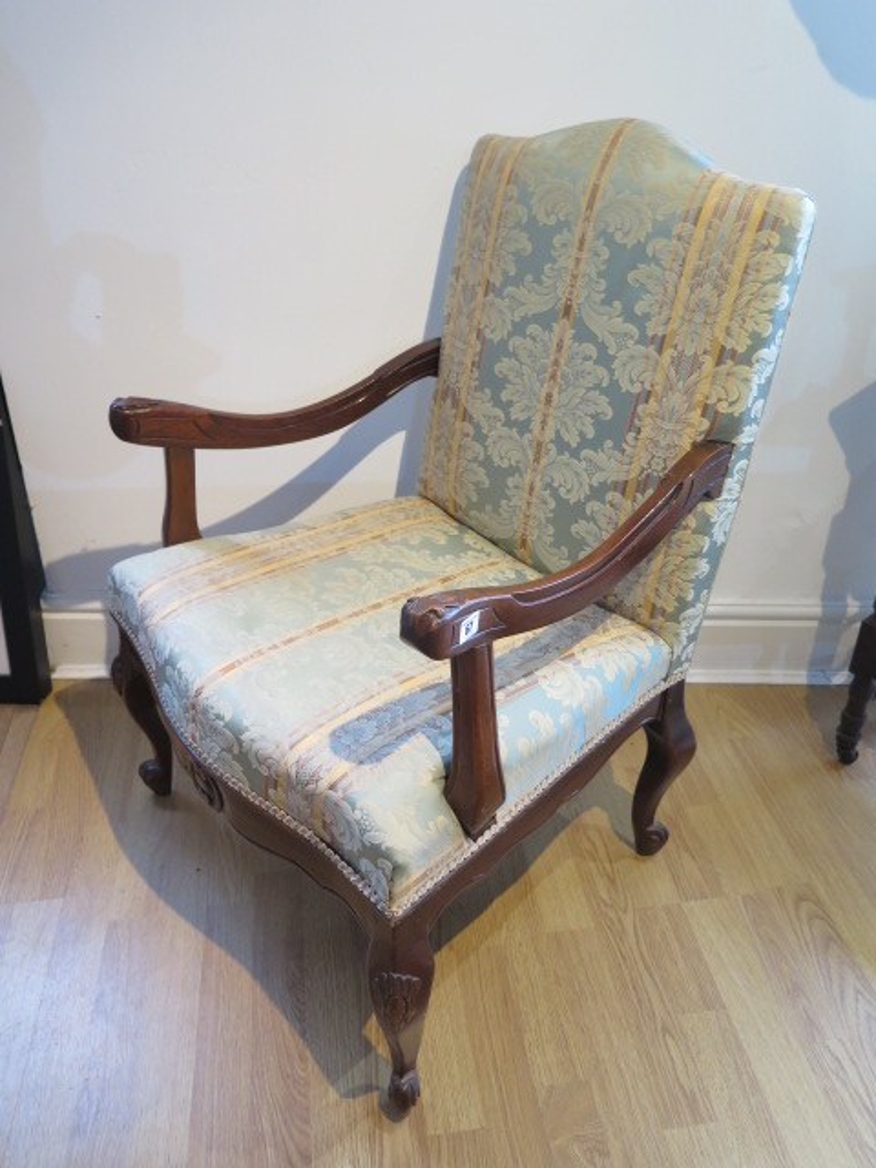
### Distance of the seat cushion seen at (356, 685) from the lens?
6.4 ft

### Distance between the seat cushion seen at (356, 685) and the carved foot seen at (402, 1002) please
1.3 ft

### Quick one: the carved foot seen at (402, 1002) nearer the lens than the surface at (168, 181)?
yes

### Tell me the distance between the camera and the surface at (53, 114).
7.6 ft

